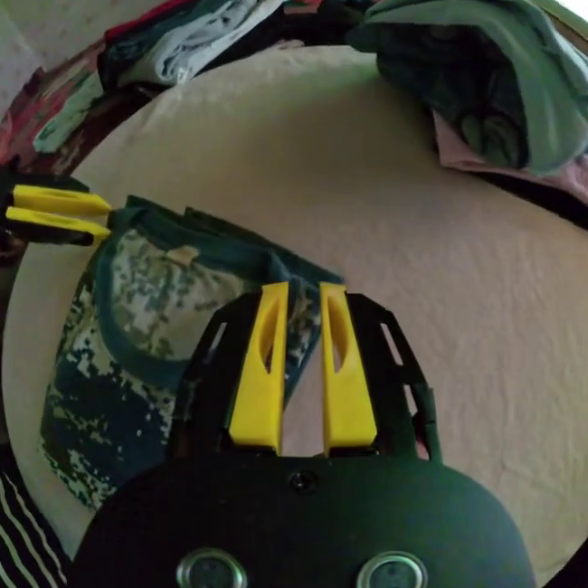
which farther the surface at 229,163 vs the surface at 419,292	The surface at 229,163
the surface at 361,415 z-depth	64 millimetres
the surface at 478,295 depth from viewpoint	199 millimetres
